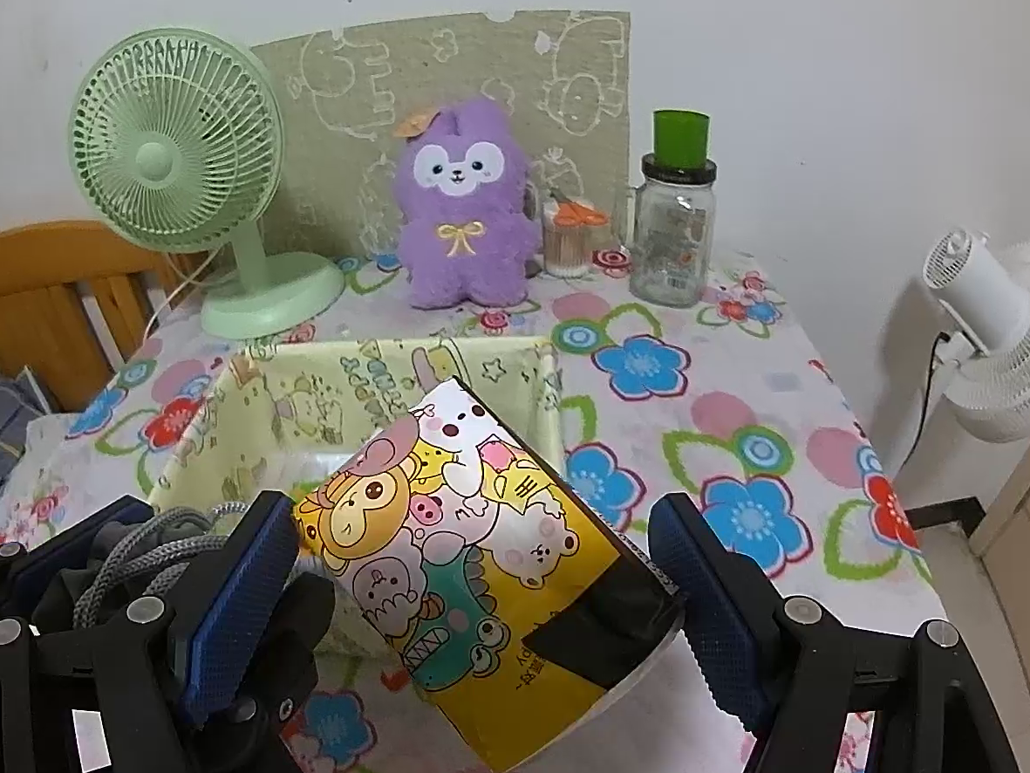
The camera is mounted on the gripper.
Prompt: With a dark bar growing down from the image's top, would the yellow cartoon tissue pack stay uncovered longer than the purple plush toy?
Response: yes

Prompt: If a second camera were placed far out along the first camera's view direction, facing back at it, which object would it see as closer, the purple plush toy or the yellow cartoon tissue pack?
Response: the purple plush toy

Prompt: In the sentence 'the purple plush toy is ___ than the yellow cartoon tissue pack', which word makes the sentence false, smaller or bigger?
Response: smaller

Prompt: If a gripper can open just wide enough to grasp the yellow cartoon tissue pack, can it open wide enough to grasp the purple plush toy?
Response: no

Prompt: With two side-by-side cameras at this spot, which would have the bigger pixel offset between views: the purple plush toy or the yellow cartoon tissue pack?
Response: the yellow cartoon tissue pack

